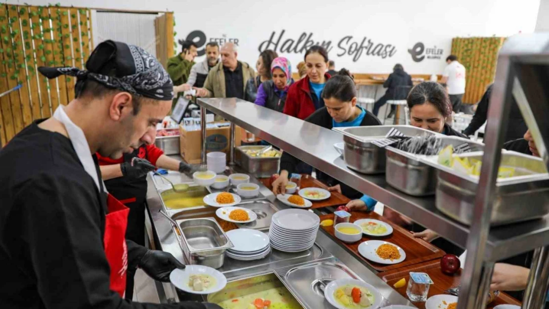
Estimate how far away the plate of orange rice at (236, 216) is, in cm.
197.3
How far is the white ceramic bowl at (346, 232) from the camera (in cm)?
181.9
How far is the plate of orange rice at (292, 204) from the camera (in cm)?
225.0
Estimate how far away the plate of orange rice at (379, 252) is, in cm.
170.7
